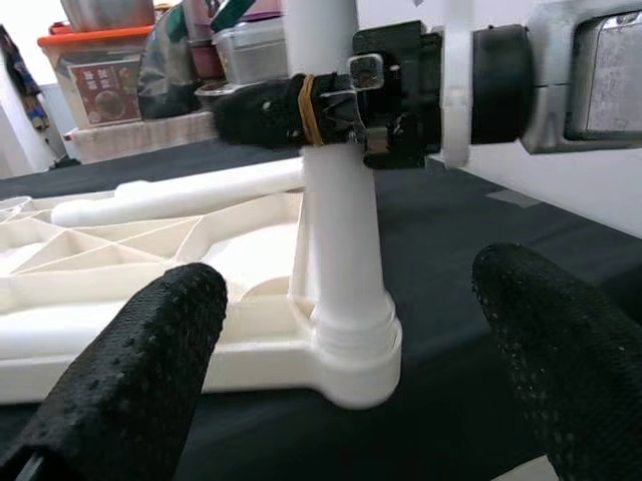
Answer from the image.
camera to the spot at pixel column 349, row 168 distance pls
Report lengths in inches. Estimated at 7.4 inches.
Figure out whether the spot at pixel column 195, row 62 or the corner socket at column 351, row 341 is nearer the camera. The corner socket at column 351, row 341 is closer.
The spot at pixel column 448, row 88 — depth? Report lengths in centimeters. That's 14.9 centimeters.
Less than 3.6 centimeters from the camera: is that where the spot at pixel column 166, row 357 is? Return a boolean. False
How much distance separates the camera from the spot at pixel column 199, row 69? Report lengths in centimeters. Roughly 117.9 centimeters.
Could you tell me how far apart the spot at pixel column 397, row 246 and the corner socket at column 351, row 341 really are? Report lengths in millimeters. Looks like 179 millimeters.
